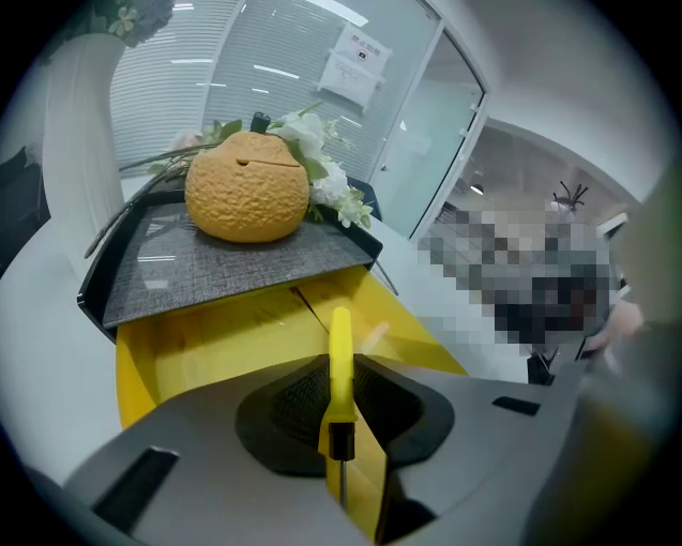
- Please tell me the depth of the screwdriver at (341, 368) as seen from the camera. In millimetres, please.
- That's 102mm.
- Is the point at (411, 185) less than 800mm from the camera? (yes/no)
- No
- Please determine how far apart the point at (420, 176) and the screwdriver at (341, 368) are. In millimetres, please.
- Straight line: 2045mm.
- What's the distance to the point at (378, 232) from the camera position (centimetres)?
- About 42.4cm from the camera.
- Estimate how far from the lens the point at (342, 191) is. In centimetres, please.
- It's about 16.0cm away.
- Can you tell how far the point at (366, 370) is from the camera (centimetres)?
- 8.7cm from the camera.
